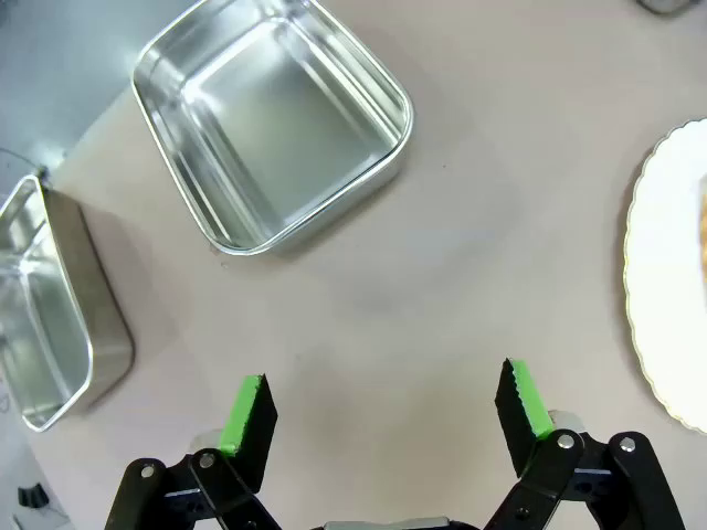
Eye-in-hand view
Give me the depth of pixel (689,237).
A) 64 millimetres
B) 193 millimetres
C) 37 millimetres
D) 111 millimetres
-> B)
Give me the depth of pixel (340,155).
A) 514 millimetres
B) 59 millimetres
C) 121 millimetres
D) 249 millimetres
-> D)
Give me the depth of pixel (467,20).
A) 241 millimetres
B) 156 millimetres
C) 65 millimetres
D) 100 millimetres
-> A)
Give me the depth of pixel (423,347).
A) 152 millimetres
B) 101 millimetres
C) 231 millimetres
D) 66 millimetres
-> C)
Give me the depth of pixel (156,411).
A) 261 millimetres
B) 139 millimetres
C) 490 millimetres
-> A)
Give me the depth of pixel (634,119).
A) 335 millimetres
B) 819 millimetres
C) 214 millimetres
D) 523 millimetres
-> C)
